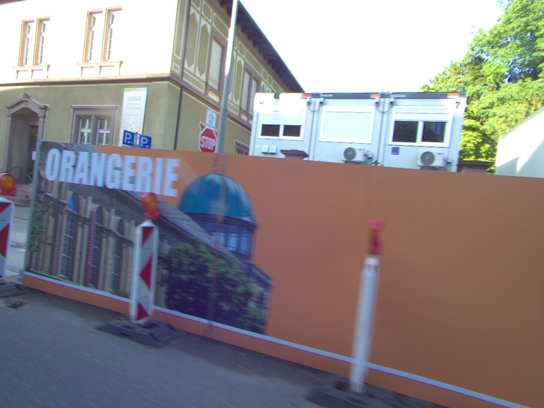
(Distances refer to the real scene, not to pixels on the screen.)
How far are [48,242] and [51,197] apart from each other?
0.59 m

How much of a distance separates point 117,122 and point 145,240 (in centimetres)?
1207

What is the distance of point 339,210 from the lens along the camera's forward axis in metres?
3.25

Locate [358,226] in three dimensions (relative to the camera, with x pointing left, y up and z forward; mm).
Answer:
(-819, -209, 3237)

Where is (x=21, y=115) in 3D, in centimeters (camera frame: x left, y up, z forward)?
(1270, 430, 1658)

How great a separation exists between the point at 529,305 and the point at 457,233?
2.42ft

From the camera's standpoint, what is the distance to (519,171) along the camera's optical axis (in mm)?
13075

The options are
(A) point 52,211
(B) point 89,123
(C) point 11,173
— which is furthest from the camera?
(C) point 11,173

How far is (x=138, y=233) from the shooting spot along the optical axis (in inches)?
139

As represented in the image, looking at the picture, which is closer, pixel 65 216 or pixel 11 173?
pixel 65 216

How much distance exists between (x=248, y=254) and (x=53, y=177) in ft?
9.85

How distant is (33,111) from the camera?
15619 mm

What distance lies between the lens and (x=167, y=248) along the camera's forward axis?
12.4 feet

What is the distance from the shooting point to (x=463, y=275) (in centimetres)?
296

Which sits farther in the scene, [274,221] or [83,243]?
[83,243]

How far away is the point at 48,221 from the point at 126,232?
1.31 m

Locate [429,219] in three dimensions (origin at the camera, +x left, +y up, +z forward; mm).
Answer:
(-1406, -132, 3064)

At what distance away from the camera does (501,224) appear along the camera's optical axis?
2.90m

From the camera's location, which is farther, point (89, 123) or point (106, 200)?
point (89, 123)

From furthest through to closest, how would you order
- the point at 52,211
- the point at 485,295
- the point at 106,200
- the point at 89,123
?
the point at 89,123
the point at 52,211
the point at 106,200
the point at 485,295

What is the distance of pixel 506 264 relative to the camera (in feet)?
9.39

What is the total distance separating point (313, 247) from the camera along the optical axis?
3.32 meters

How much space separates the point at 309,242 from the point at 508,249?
5.42 feet
